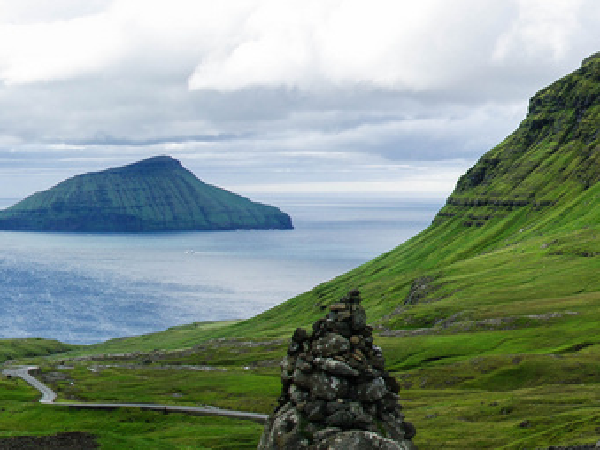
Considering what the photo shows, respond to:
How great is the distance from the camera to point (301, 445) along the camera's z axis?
48.7m

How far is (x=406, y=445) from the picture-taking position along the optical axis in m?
45.1

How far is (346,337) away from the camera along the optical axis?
169 feet

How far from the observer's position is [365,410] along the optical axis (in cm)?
4997

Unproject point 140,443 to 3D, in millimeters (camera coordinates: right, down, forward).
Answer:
(-11773, 15632, 70628)

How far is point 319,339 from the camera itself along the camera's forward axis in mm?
51590

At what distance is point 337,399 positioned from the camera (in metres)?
49.7

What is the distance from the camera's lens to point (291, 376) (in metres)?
51.8

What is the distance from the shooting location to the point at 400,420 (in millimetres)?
51403

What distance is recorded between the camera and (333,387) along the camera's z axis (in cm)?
4978
